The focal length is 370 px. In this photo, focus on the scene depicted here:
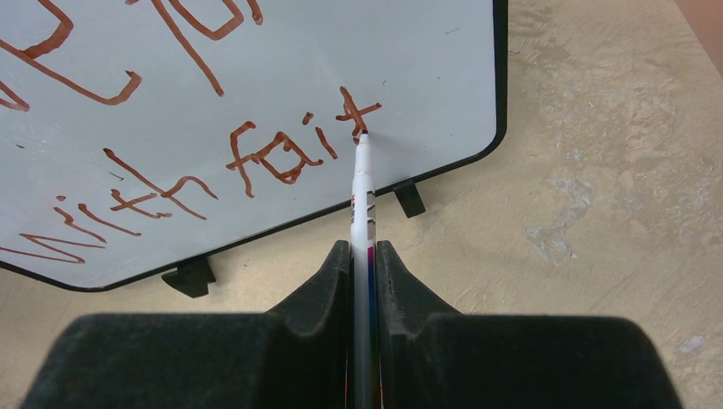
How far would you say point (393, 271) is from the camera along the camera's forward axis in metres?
0.11

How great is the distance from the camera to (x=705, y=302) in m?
0.24

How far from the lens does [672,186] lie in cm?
23.6

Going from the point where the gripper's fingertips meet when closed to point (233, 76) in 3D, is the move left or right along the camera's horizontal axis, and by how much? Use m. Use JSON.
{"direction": "left", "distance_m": 0.053}

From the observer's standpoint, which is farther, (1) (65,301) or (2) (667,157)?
(1) (65,301)

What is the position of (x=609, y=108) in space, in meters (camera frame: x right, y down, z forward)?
(0.156, -0.066, 0.238)

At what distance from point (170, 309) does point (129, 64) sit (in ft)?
0.65

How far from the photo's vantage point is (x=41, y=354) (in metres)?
0.28

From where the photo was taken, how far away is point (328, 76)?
15.5 cm

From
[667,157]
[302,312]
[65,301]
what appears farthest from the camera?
[65,301]

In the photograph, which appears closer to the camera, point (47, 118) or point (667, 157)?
point (47, 118)

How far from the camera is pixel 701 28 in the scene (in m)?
0.23

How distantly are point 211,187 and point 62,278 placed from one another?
13.3 centimetres

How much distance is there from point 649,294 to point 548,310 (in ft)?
0.21

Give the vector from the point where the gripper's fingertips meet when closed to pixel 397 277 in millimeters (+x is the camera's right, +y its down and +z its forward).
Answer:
(10, 3, -48)

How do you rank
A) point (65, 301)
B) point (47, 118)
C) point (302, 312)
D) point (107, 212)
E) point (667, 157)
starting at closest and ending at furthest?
point (302, 312) → point (47, 118) → point (107, 212) → point (667, 157) → point (65, 301)

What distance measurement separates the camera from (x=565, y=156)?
9.52 inches

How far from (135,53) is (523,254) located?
236 mm

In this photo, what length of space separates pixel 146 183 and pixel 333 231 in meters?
0.12

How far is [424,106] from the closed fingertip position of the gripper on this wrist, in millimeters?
76

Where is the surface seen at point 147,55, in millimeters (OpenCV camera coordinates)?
(-81, -57, 135)

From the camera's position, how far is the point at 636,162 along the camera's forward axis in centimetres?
23.8

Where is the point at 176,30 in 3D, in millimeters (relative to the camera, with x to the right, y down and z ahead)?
(-68, -64, 129)

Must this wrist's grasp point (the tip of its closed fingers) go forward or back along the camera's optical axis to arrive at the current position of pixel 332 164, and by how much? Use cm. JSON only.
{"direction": "forward", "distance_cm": 5.0}

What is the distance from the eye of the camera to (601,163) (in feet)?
0.79

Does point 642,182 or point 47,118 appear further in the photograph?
point 642,182

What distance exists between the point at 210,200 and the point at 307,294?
13.8cm
